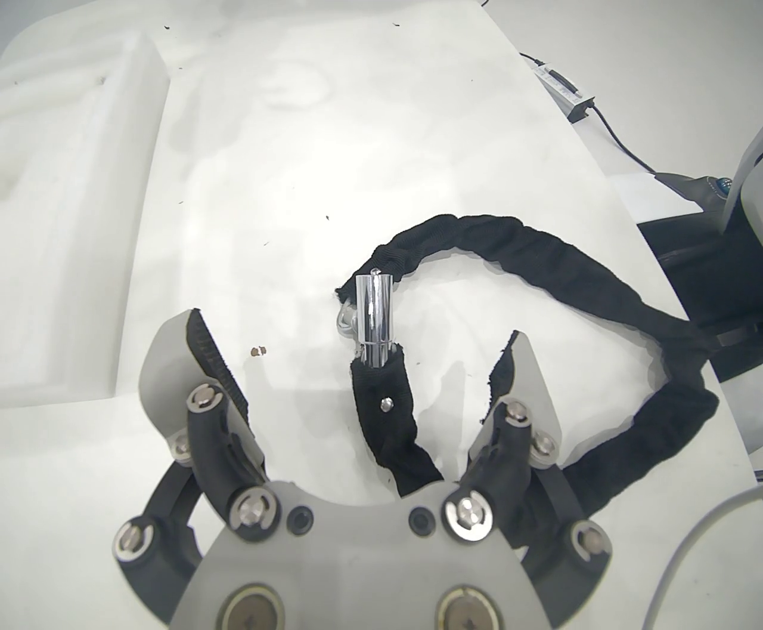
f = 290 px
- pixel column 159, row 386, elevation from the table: 83 mm.
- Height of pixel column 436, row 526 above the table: 103 mm.
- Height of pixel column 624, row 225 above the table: 0 mm.
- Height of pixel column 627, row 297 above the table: 18 mm.
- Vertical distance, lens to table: 170 mm.
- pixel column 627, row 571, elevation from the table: 0 mm.
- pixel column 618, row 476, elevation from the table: 18 mm.
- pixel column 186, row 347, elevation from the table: 81 mm.
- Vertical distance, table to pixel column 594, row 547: 97 mm.
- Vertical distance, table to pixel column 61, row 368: 35 mm.
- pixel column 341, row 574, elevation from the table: 107 mm.
